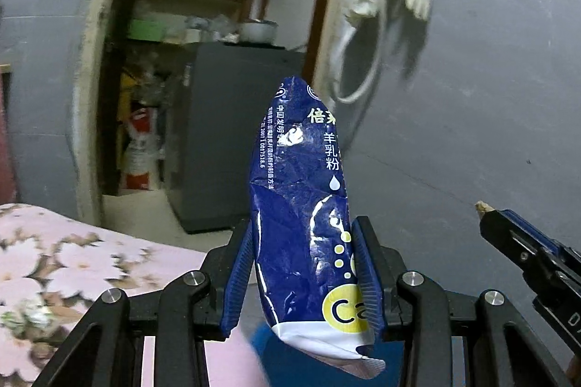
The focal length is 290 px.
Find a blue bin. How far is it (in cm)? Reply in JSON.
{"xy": [295, 375], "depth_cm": 44.5}
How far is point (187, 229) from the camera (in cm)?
120.4
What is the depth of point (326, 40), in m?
0.87
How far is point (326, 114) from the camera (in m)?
0.14
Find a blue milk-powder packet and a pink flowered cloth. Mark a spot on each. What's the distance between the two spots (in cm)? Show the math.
Blue milk-powder packet: pixel (305, 269), depth ≈ 10.3 cm
Pink flowered cloth: pixel (71, 260), depth ≈ 25.1 cm
Difference across the image ≈ 30.4 cm
Depth difference = 25.1 − 10.3 = 14.8 cm
Total distance = √(difference across the image² + depth difference²) = √(30.4² + 14.8²) = 33.8 cm
